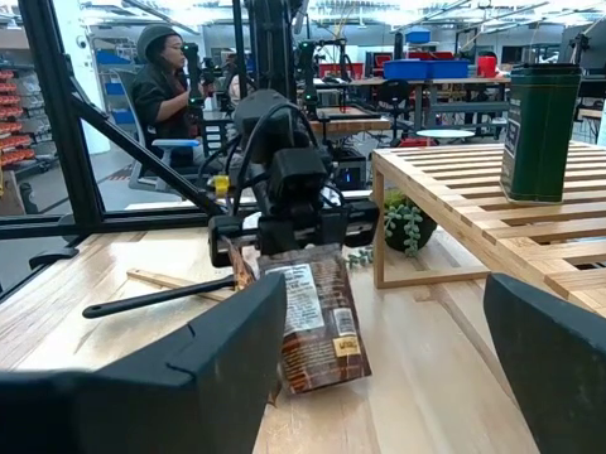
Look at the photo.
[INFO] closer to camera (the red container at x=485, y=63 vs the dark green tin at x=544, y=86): the dark green tin
